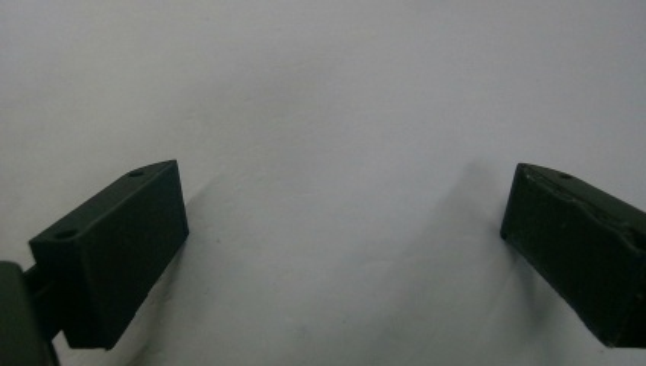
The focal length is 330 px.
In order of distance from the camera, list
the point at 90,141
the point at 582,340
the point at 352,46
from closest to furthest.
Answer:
the point at 582,340 < the point at 90,141 < the point at 352,46

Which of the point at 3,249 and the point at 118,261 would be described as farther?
the point at 3,249

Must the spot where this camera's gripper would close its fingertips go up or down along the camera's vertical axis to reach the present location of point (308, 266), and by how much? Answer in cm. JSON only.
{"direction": "down", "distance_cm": 2.8}

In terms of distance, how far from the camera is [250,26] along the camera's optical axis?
5.11 inches

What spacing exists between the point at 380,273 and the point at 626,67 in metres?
0.13

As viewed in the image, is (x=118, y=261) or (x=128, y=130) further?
(x=128, y=130)

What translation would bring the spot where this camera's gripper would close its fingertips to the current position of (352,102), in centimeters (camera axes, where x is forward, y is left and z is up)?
(0.9, -0.6, 2.4)

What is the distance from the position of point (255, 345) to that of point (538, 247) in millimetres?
72

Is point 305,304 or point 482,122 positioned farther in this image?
point 482,122

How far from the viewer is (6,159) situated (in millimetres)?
104

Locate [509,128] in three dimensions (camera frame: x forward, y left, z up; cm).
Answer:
(11.5, -6.5, 1.9)

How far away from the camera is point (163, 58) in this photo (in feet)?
0.40

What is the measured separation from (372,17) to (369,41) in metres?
0.01

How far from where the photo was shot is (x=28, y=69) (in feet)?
0.39

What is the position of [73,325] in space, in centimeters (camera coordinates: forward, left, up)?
(5.8, 4.4, -2.5)

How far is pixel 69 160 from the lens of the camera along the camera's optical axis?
10.4 centimetres

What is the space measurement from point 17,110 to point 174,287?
8.5 centimetres

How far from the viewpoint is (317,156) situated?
10.7 cm

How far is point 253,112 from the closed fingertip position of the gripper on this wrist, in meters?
0.04

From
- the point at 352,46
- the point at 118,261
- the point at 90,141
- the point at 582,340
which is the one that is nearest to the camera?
the point at 118,261

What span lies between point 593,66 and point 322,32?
0.351 ft

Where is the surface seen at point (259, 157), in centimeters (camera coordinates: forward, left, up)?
(10.6, 2.0, 0.8)

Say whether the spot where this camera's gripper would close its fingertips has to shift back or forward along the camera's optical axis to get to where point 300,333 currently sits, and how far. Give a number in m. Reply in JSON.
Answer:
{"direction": "back", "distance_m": 0.022}

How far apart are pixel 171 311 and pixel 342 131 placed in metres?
0.07

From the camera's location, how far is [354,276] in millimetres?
92

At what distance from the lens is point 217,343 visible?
0.276 feet

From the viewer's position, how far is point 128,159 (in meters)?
0.10
